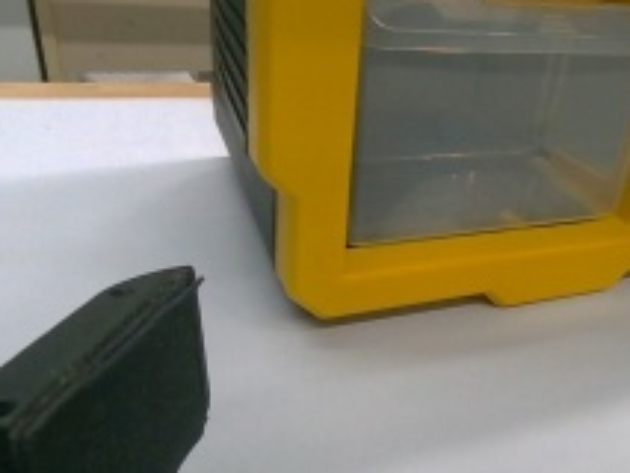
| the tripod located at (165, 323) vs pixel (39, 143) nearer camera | not in frame |
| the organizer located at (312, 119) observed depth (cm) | 17.2 |
